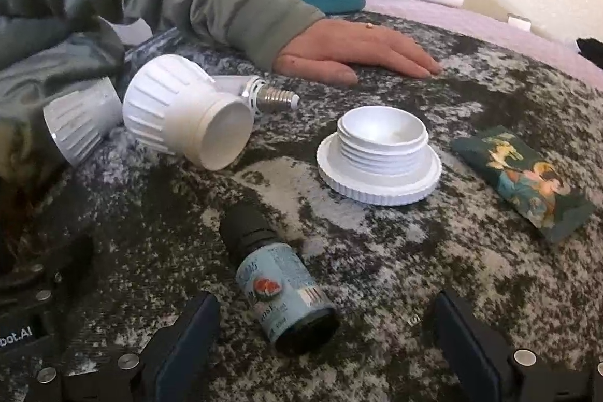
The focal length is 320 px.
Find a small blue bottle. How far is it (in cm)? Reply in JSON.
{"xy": [283, 281], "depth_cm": 10.8}
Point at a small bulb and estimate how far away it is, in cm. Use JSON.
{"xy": [264, 97], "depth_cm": 18.0}
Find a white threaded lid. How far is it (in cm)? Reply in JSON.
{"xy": [378, 161], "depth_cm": 14.0}
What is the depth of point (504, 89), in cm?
21.7
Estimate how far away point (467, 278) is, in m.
0.12
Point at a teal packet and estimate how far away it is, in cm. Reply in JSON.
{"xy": [523, 181], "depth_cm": 14.8}
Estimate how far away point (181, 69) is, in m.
0.14
